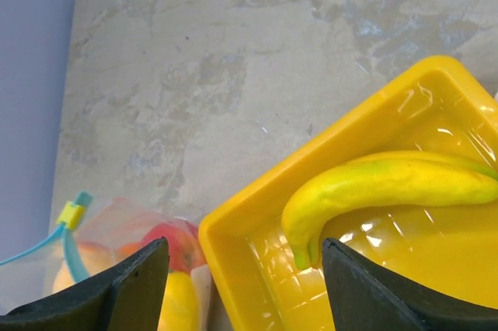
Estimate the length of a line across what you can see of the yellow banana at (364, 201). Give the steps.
Real size ~ 13.6 cm
Edge pixels: (283, 231), (465, 165)
Size in pixels = sqrt((465 - 283)**2 + (231 - 165)**2) = 194 px
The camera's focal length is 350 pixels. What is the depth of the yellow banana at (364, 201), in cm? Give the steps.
Distance from the camera = focal length * real size / size in pixels = 350 * 13.6 / 194 = 24.5 cm
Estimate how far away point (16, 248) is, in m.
0.562
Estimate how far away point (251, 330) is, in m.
0.290
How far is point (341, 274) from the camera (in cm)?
12.2
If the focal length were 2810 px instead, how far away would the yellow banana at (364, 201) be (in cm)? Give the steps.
Distance from the camera = focal length * real size / size in pixels = 2810 * 13.6 / 194 = 197.0 cm
